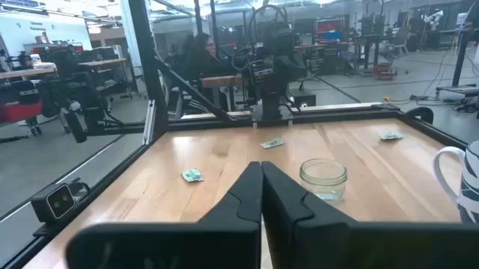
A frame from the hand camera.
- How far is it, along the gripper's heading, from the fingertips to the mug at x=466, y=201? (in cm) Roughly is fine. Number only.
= 15
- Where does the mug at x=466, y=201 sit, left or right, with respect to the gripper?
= right
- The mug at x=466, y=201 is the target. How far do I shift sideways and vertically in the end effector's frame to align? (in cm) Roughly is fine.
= right: 26, down: 12
